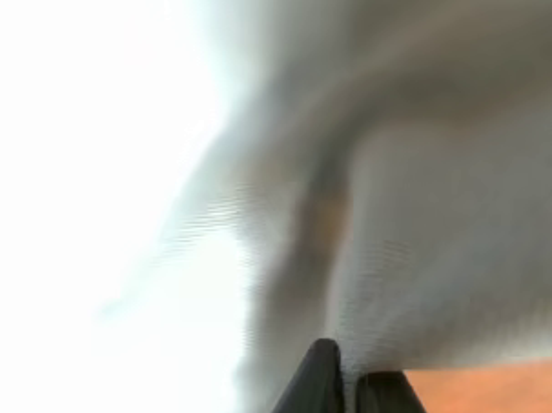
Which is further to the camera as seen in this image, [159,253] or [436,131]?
[159,253]

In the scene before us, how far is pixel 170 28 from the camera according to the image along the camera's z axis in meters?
0.14

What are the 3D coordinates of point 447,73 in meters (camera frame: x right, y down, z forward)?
(0.041, -0.032, 0.135)

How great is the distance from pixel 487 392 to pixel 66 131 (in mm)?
138

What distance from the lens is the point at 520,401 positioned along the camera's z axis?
0.568ft

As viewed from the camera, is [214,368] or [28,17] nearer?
[28,17]

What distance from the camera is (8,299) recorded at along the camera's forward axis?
0.623 ft

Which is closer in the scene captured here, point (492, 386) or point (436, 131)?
point (436, 131)

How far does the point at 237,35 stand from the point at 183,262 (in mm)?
67

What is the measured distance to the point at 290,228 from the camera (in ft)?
0.51

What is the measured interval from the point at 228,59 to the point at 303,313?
0.07 metres

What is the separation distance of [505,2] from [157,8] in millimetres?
79

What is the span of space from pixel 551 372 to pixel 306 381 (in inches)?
4.66

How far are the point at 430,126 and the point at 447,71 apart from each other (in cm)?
1.4

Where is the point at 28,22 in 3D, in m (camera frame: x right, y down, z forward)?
(-0.057, -0.043, 0.142)

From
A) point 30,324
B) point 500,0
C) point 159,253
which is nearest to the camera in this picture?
point 500,0

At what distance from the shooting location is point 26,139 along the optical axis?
6.25 inches

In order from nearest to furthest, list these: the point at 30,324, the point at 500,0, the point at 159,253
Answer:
1. the point at 500,0
2. the point at 159,253
3. the point at 30,324

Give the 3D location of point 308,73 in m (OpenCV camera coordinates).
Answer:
(0.008, -0.031, 0.137)

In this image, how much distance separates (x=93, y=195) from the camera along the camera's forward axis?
164 mm

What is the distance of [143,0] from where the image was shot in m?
0.13

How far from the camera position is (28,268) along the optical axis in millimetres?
182

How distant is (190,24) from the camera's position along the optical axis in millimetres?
134
